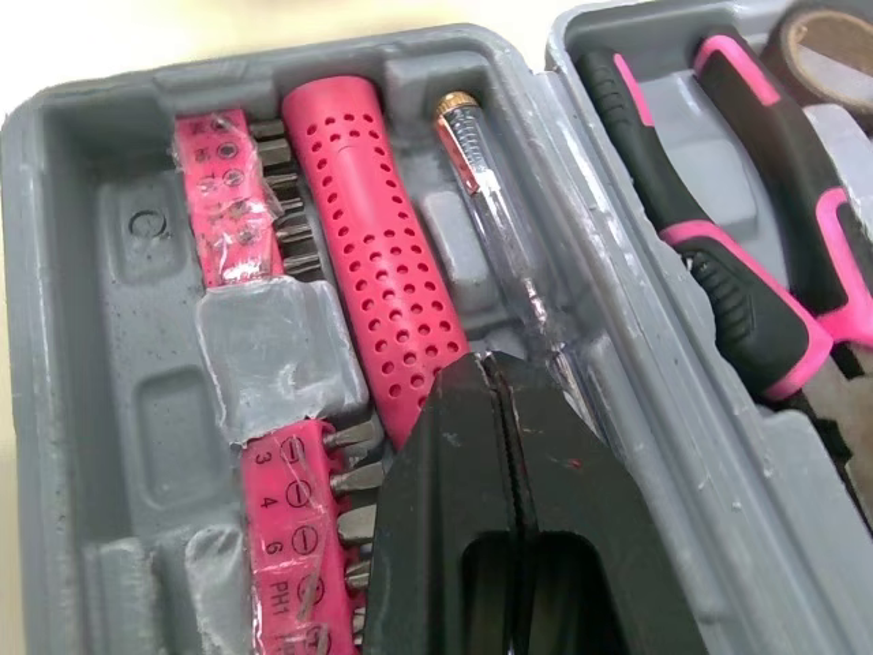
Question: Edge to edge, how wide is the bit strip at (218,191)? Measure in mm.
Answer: It's about 17 mm across.

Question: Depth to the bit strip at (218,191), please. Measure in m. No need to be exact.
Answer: Somewhere near 0.12 m.

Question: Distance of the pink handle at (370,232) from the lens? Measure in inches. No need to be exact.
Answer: Depth: 4 in.

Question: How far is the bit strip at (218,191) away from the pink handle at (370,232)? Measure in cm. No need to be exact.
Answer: My estimate is 4 cm.

